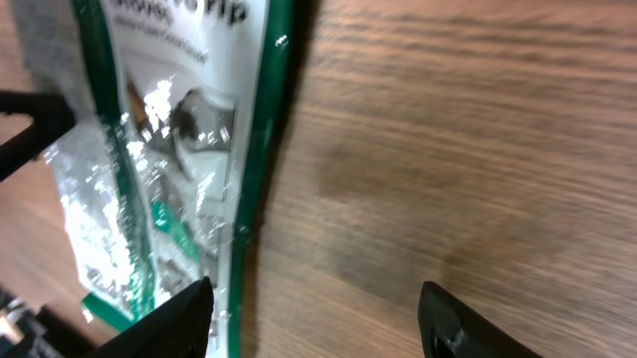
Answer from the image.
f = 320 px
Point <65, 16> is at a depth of 134 mm.
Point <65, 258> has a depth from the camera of 287 mm.
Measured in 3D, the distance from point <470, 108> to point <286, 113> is 53 mm.
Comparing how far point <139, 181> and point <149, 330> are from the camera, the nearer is point <149, 330>.
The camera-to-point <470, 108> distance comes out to 75 mm.
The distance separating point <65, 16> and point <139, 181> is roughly 75 mm.
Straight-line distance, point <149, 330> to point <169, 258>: 111 mm.
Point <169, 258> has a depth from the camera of 166 mm.
